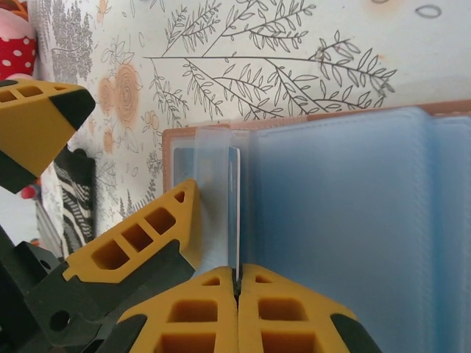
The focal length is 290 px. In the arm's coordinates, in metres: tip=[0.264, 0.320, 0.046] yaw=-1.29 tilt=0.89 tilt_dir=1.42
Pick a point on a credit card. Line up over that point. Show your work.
Credit card: at (233, 198)
Going straight down, the gripper lands at: (280, 262)
Offset right in the picture ≈ -0.023 m
Offset up in the picture ≈ 0.021 m
Picture right, in the arm's axes = (cos(yaw), sin(yaw)) = (cos(-1.29), sin(-1.29)) = (0.277, -0.961)
Picture up, in the arm's axes = (-sin(yaw), cos(yaw)) = (0.961, 0.277)
Move = offset right × picture right + offset up × picture up = -0.023 × (0.277, -0.961) + 0.021 × (0.961, 0.277) = (0.014, 0.028) m
New position = tip + move = (0.264, 0.320) + (0.014, 0.028) = (0.278, 0.348) m
Length of the move = √(0.014² + 0.028²) = 0.031 m
Already lined up (within 0.02 m)? 0.031 ≥ 0.02, so no
